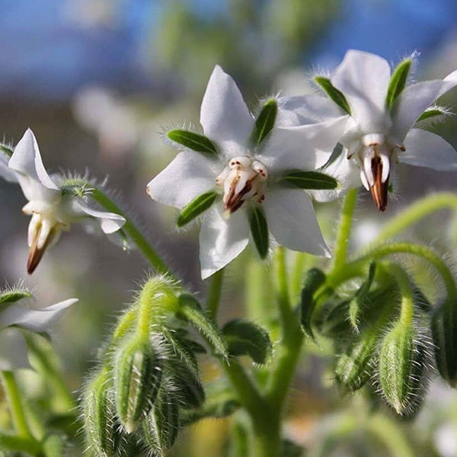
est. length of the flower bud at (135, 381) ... 1.1 centimeters
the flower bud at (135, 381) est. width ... 0.5 centimeters
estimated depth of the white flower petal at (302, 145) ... 15.6 centimeters
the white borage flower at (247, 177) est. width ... 2.1 centimeters
